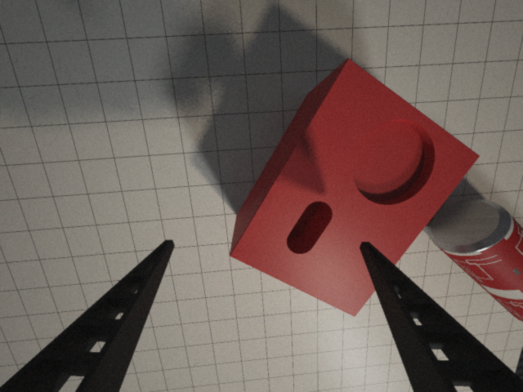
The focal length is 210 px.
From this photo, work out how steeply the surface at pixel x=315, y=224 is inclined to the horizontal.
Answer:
90 deg
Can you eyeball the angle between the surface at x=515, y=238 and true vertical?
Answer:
74 deg
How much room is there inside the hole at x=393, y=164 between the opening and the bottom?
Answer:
0.3 inches
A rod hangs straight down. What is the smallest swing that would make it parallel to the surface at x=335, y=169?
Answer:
90 deg
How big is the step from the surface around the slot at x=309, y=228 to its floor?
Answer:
0.9 inches
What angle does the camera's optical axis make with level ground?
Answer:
76 deg
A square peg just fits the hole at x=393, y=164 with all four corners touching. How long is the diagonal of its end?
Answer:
1.8 inches
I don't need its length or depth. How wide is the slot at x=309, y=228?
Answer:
0.7 inches
